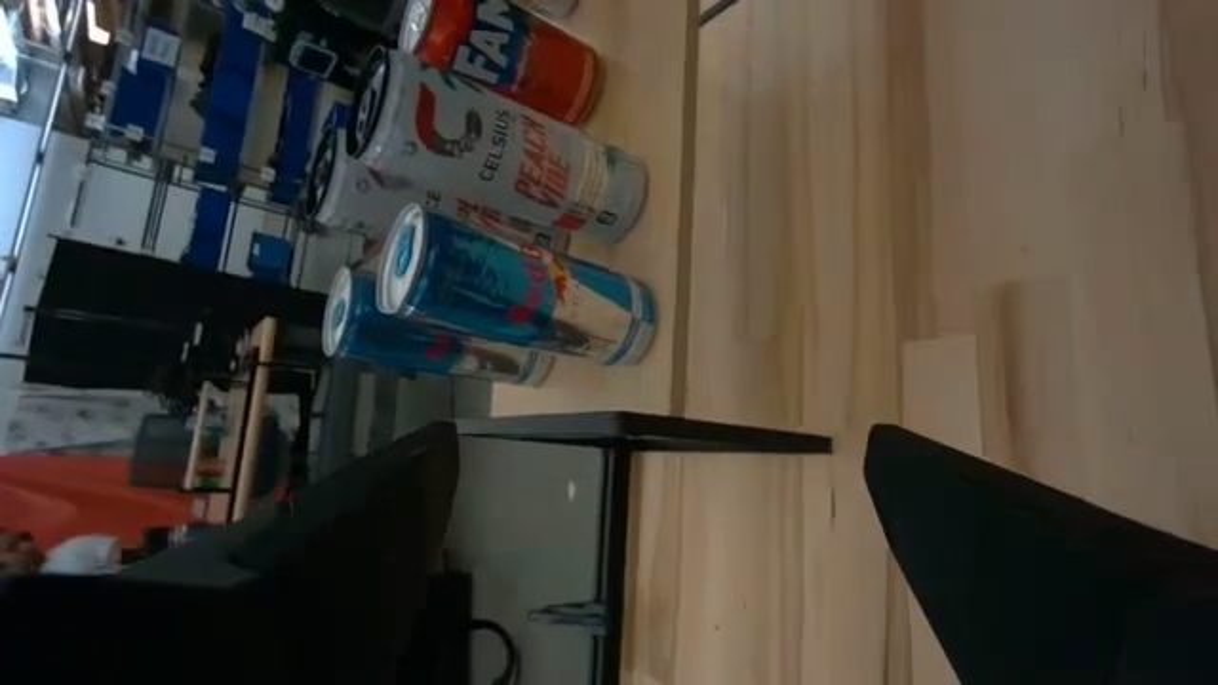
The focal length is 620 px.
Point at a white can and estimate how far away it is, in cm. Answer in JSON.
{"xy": [442, 134], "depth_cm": 27.9}
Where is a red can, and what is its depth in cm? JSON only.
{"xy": [480, 39], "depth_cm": 36.6}
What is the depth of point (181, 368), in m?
2.832
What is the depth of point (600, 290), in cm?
31.1
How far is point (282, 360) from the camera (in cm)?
256.6
